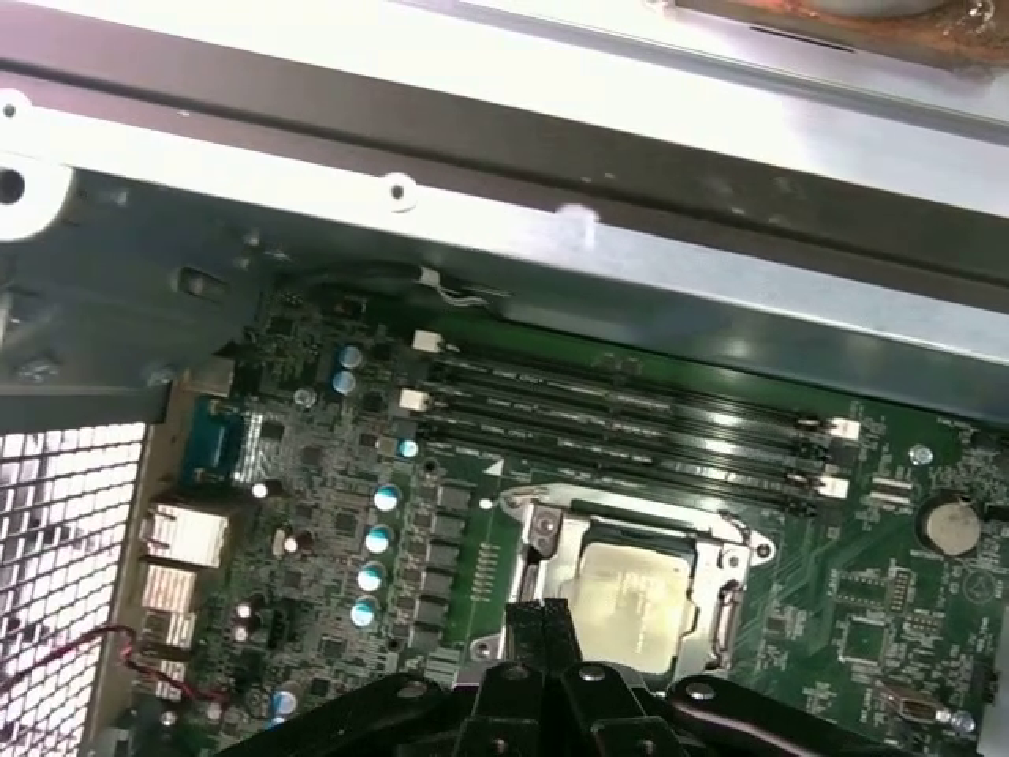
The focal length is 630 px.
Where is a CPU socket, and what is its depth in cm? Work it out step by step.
Pixel: (650, 574)
Endpoints: (515, 568), (739, 609)
Size in the image = √((739 - 515)² + (609 - 568)²) = 228 px
True size ≈ 8.2 cm
Distance = focal length × true size / size in the image = 630 × 8.2 / 228 = 22.7 cm
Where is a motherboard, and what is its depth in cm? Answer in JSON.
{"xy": [429, 464], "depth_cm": 22.6}
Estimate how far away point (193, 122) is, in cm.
7.8
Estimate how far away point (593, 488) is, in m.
0.228
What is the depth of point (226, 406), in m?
0.223
